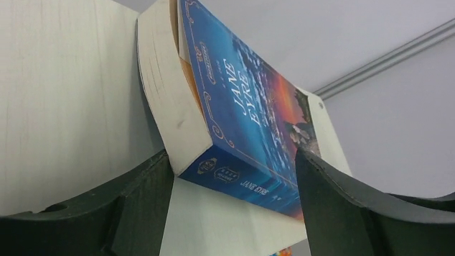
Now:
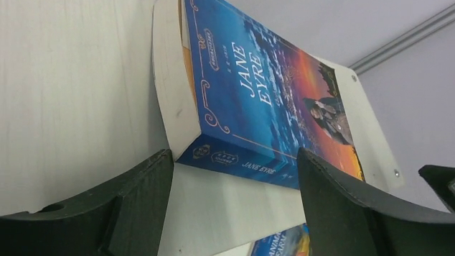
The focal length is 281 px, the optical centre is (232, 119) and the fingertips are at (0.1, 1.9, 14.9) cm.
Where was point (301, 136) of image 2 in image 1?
[286, 159]
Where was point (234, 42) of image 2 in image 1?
[225, 59]
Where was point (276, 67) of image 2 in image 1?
[260, 89]
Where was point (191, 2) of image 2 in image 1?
[188, 14]
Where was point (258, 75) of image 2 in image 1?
[247, 94]
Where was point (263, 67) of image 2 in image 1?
[250, 87]
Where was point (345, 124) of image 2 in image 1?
[317, 150]
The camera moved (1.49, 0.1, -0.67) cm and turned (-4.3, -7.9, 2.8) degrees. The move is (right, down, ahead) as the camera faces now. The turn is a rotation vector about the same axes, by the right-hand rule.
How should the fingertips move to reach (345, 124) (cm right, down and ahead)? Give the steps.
In image 1: (317, 150)
Lens distortion: small
Corrected for the turn = (317, 150) rotated by (4.3, 7.9, -2.8) degrees = (362, 124)
Parallax in x = 362 - 345 = 17 px
Pixels from centre = 362 - 232 = 130 px
Depth = (focal length * move right - pixels from centre * move ahead) / parallax = (281 * 1.49 - 130 * (-0.67)) / 17 = (418.69 - (-87.1)) / 17 = 505.79 / 17 = 29.8 cm
Right of the camera = (x - centre x) * depth / focal length = (345 - 232) * 29.8 / 281 = 12.0 cm
Down from the camera = (y - centre y) * depth / focal length = (124 - 119) * 29.8 / 281 = 0.5 cm
From the fingertips = (right, down, depth) - fingertips = (12.0, 0.5, 29.8) - (0.1, 1.9, 14.9) = (11.9, -1.4, 14.9) cm
Between the fingers? no
